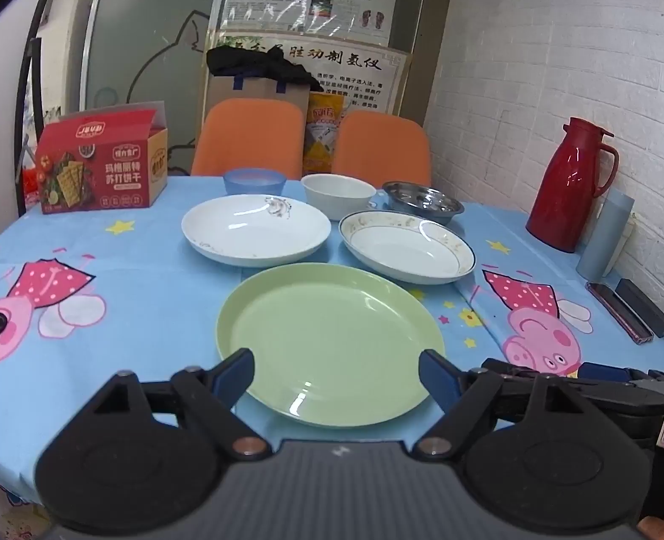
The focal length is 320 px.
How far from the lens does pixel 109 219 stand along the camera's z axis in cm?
37.5

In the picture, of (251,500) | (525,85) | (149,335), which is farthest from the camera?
(525,85)

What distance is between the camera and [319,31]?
3.672ft

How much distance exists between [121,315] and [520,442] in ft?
0.940

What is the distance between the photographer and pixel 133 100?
1165 millimetres

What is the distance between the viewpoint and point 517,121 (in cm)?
76.7

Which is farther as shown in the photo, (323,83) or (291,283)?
(323,83)

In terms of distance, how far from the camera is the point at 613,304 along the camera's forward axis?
36.2 centimetres

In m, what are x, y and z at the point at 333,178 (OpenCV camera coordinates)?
(0.003, -0.151, 0.507)

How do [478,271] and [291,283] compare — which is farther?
[478,271]

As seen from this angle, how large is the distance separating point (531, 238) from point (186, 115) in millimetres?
1487

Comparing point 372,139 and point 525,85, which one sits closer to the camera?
point 525,85

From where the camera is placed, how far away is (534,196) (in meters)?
0.730

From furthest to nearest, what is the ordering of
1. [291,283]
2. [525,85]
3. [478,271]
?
[525,85], [478,271], [291,283]

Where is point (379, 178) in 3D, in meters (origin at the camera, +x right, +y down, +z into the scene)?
(0.162, -0.315, 1.044)

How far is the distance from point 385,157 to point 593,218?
0.703 meters

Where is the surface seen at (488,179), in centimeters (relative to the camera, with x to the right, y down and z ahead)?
(51.9, -30.5, 93.5)

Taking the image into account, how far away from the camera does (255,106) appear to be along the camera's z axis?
0.898 m

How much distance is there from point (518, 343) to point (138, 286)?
0.374m

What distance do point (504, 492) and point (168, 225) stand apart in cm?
43.6

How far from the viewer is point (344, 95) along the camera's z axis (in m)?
1.304

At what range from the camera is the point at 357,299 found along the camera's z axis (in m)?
0.300

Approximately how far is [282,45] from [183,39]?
489 millimetres
